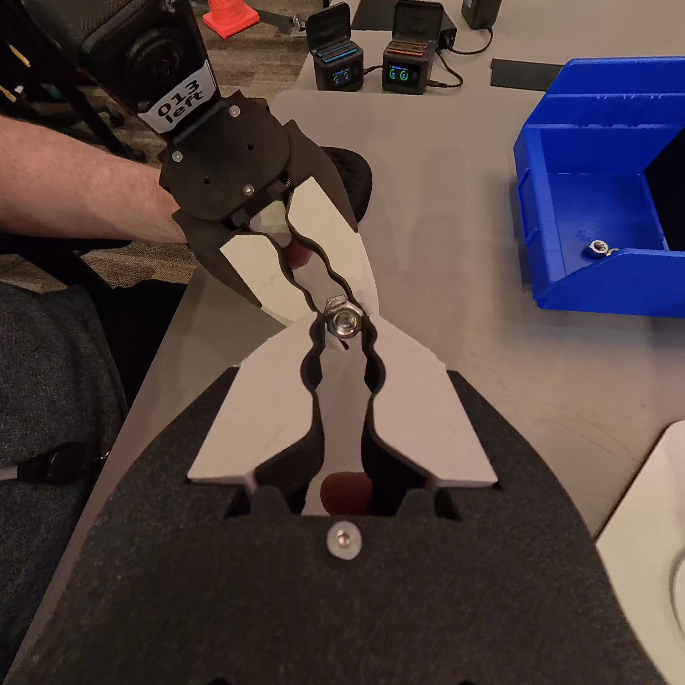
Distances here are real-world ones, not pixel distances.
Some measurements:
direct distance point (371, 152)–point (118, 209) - 301mm
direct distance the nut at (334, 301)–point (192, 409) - 87mm
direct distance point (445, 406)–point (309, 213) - 133mm
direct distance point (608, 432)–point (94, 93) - 2662mm
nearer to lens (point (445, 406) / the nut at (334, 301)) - point (445, 406)
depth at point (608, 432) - 238mm
